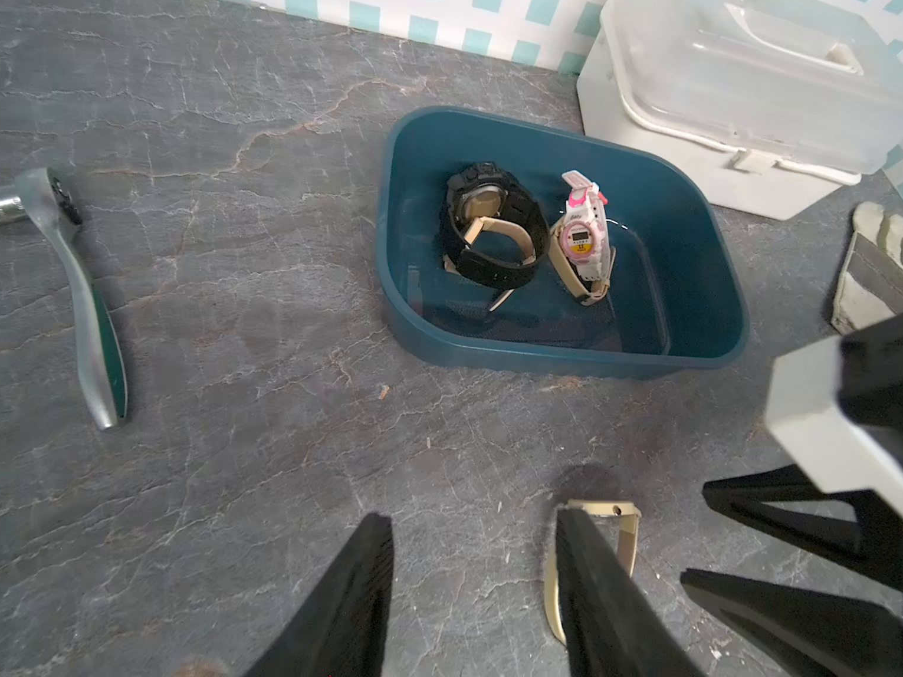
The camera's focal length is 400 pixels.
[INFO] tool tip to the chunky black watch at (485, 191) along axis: 21.8 cm
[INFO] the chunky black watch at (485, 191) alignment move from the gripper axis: right 1.1 cm and up 3.3 cm
